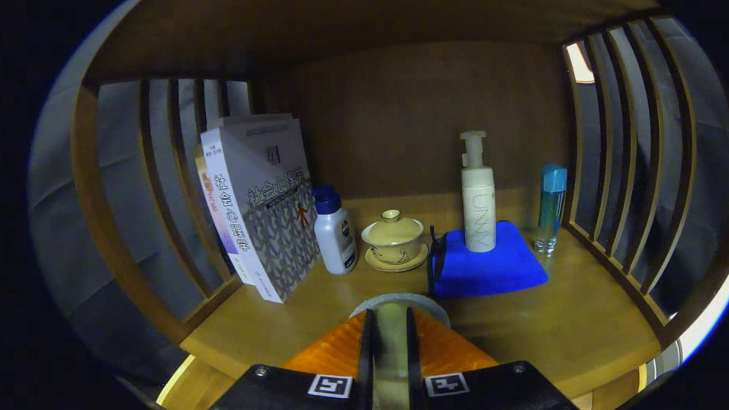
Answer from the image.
Check if the wooden countertop at (x=563, y=318) is closer to camera than the spot at (x=281, y=83). Reply YES or NO.
Answer:
YES
what is distance of the spot at (x=369, y=82) to the camera
Report lengths in centimeters.
Answer:
34.0 cm
Does the spot at (x=426, y=171) lie farther from the camera than the spot at (x=242, y=325)? Reply YES or NO.
Answer:
YES
Which one is farther, camera-wise: the spot at (x=226, y=353) or the spot at (x=185, y=145)?
Answer:
the spot at (x=185, y=145)
